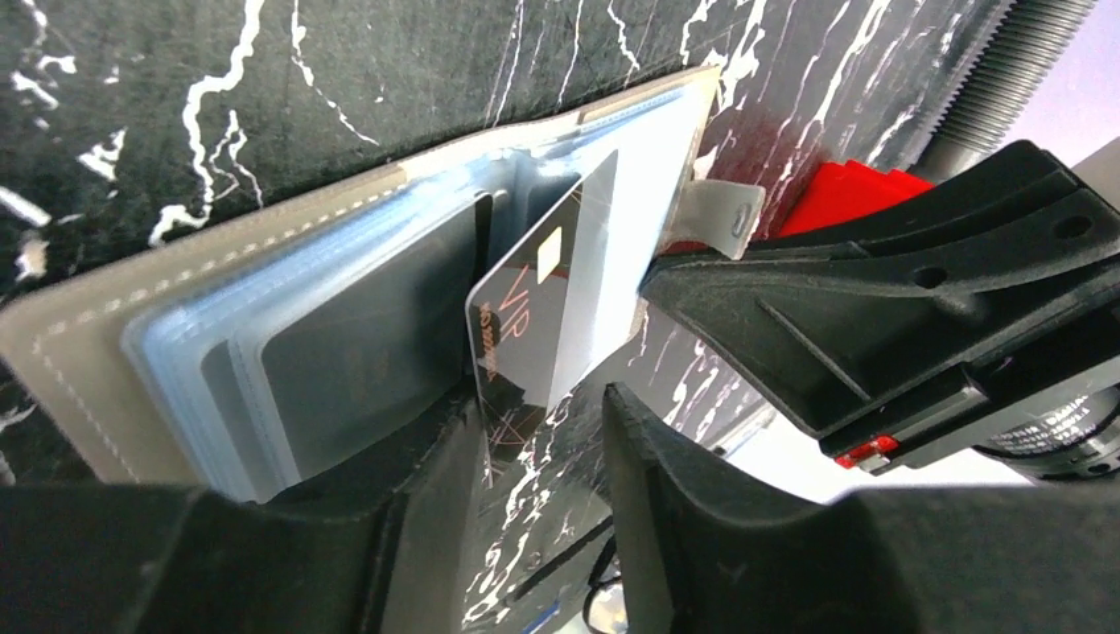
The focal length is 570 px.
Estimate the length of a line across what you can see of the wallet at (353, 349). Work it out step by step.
Real size ≈ 15.5 cm
Edge pixels: (76, 449), (759, 205)
Size in pixels = √((759 − 76)² + (449 − 205)²) = 725 px
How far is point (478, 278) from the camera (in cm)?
13.0
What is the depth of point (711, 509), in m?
0.066
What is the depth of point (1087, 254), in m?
0.139
